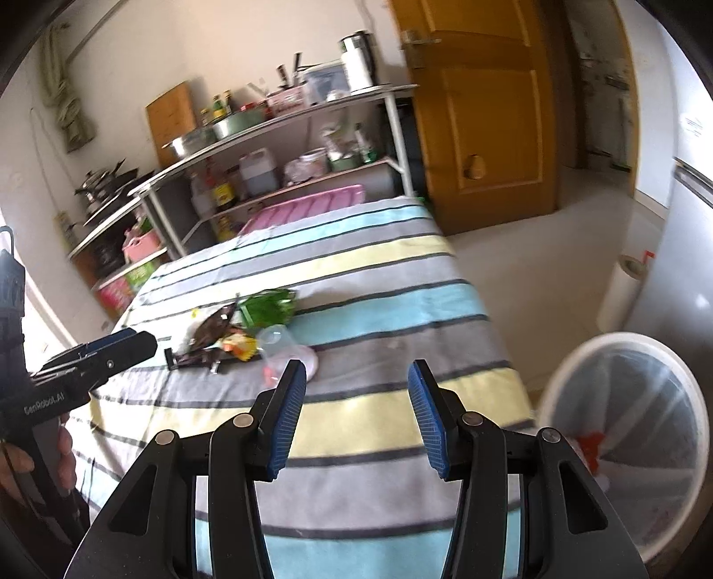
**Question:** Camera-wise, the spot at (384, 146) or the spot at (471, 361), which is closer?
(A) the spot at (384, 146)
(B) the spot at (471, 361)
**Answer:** B

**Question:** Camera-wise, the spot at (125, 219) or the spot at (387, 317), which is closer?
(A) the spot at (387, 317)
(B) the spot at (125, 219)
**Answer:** A

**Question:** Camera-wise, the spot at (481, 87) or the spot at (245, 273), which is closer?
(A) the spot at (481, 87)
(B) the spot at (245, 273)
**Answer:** B

